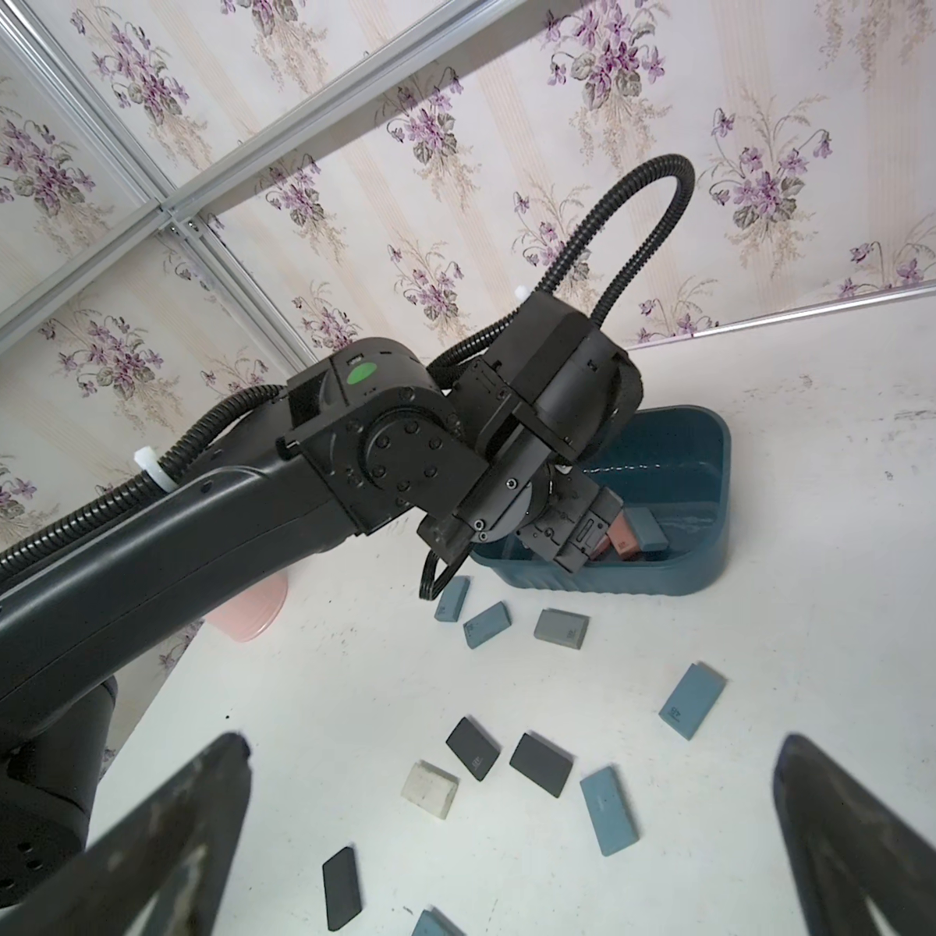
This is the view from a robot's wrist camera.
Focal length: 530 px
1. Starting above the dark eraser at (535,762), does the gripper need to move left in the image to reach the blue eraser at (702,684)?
no
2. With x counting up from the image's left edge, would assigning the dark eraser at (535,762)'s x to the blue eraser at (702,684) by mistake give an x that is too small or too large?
too small
